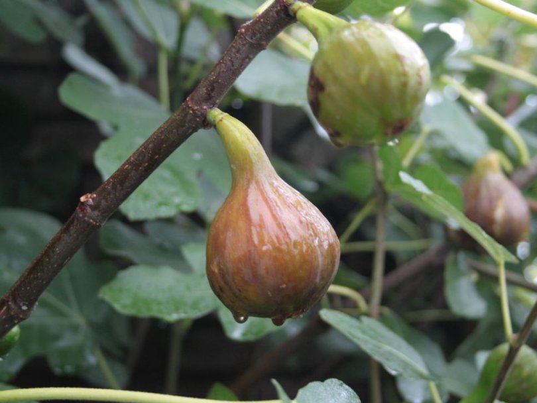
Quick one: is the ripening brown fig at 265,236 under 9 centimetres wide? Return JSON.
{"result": true}
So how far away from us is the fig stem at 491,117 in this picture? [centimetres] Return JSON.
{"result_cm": 57.0}
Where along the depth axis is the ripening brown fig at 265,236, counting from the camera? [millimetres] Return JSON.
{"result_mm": 333}
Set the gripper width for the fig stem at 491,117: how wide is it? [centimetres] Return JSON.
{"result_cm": 0.6}
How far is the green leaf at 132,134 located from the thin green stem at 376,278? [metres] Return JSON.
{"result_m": 0.149}
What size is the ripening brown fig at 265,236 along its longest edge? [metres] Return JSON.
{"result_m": 0.073}
